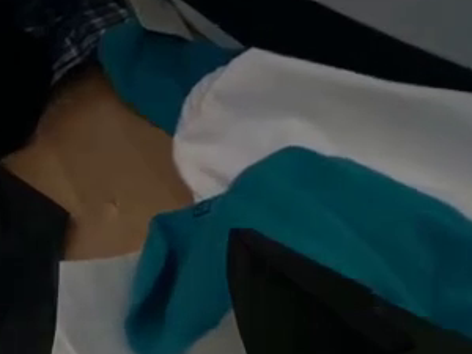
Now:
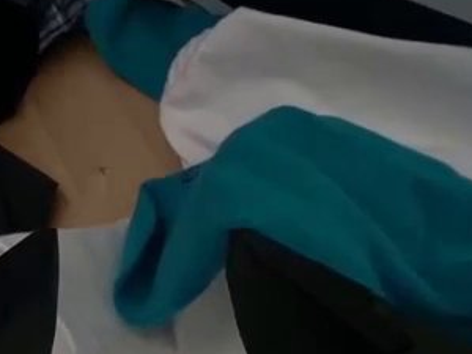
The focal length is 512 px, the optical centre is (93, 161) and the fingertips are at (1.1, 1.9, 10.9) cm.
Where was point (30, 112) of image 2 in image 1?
[43, 144]
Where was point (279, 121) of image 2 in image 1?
[289, 160]
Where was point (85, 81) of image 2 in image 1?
[97, 115]
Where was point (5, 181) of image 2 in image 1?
[19, 211]
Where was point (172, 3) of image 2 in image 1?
[183, 39]
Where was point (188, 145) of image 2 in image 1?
[200, 180]
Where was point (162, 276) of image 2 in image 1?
[174, 310]
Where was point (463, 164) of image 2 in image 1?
[470, 208]
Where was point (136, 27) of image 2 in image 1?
[148, 61]
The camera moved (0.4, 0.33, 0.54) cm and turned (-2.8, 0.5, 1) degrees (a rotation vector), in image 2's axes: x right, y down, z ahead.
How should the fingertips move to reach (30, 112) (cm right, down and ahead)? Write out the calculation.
Same point in image 1: (43, 144)
Lens distortion: small
With the camera's turn undone = (43, 144) rotated by (2.8, -0.5, -1) degrees = (38, 120)
Parallax in x = 38 − 30 = 8 px, too small to triangulate
Depth ≈ 30.2 cm
Right of the camera = (x − centre x) × depth / focal length = (30 − 93) × 30.2 / 512 = -3.7 cm
Down from the camera = (y − centre y) × depth / focal length = (112 − 161) × 30.2 / 512 = -2.9 cm
Offset = (right, down, depth) − fingertips = (-3.7, -2.9, 30.2) − (1.1, 1.9, 10.9) = (-4.8, -4.8, 19.3) cm
If I closed now, would that point be between the fingertips? no
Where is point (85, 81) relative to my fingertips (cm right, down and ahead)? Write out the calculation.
Same point in image 1: (97, 115)
Lens distortion: small
With the camera's turn undone = (97, 115) rotated by (2.8, -0.5, -1) degrees = (92, 90)
Parallax in y = 90 − 81 = 9 px, too small to triangulate
Depth ≈ 31.2 cm
Right of the camera = (x − centre x) × depth / focal length = (85 − 93) × 31.2 / 512 = -0.5 cm
Down from the camera = (y − centre y) × depth / focal length = (81 − 161) × 31.2 / 512 = -4.9 cm
Offset = (right, down, depth) − fingertips = (-0.5, -4.9, 31.2) − (1.1, 1.9, 10.9) = (-1.6, -6.8, 20.3) cm
If I closed now, would that point be between the fingertips? no
